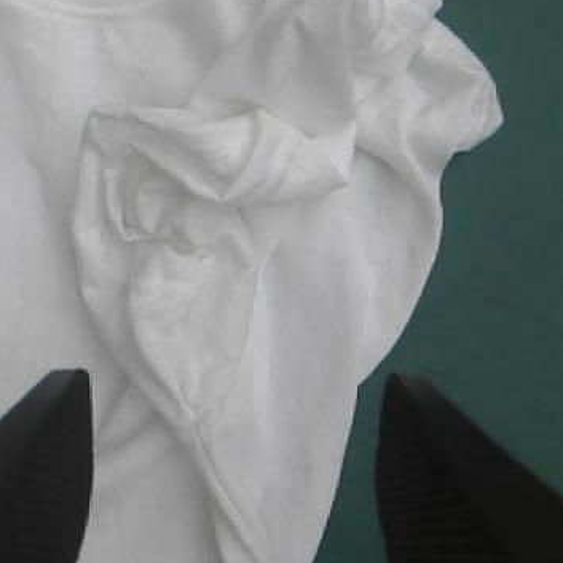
**Question:** How far ahead of the fingertips, in the direction they point, is the T-shirt located at x=126, y=129?
**Answer:** It's 17.1 cm.

**Question:** Before grasping the T-shirt located at x=126, y=129, should you move the gripper right? Answer yes or no.
**Answer:** no

